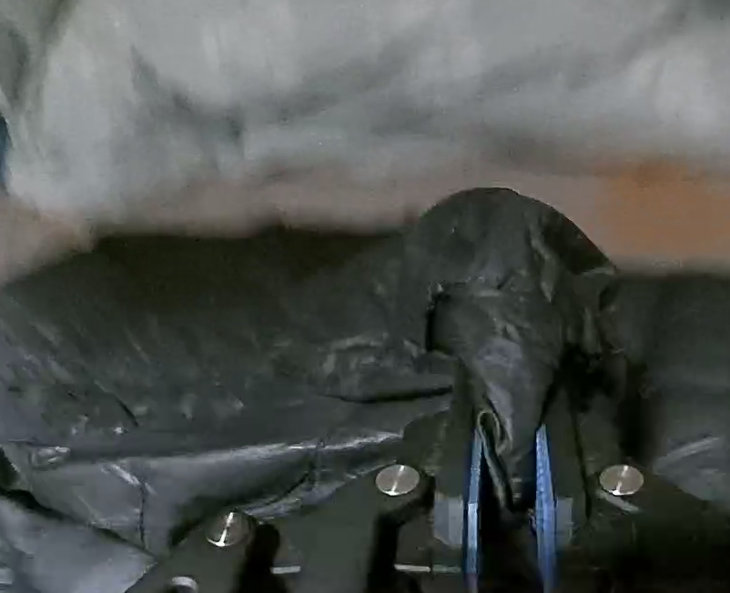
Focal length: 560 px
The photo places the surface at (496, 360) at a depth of 11 centimetres.
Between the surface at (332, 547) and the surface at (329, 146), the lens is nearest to the surface at (332, 547).
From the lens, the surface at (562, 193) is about 38 centimetres away.
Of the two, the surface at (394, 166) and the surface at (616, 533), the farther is the surface at (394, 166).
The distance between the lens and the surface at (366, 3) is 39 centimetres.
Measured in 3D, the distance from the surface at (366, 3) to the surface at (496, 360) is 37 centimetres.
